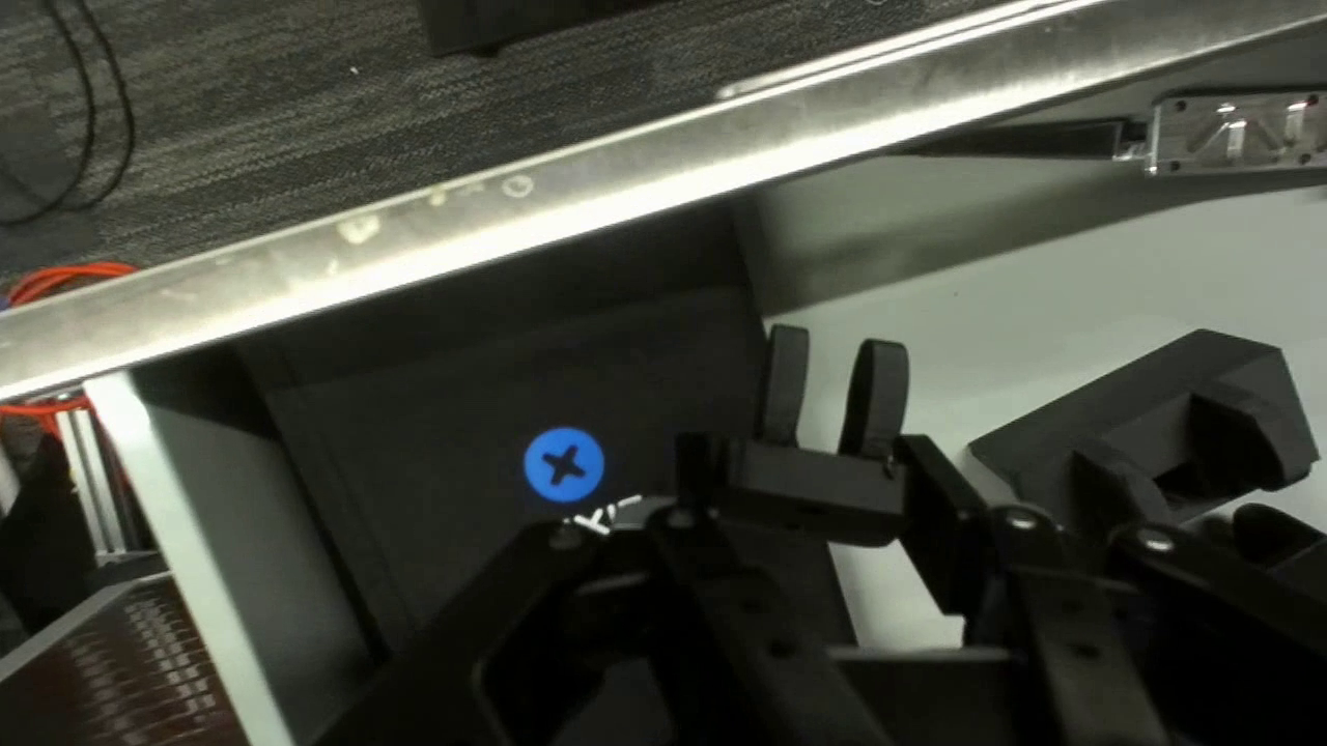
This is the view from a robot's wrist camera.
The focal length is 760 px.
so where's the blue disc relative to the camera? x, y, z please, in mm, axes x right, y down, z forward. [-33, 23, 198]
